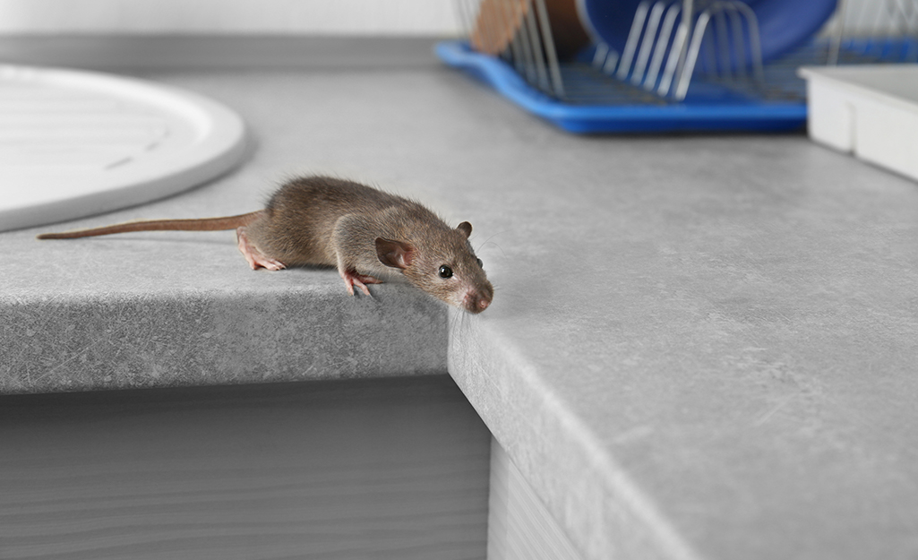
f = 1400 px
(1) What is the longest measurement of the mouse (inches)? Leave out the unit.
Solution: 7.3
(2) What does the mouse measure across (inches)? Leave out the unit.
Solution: 1.8
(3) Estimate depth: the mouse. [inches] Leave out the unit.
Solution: 22.9
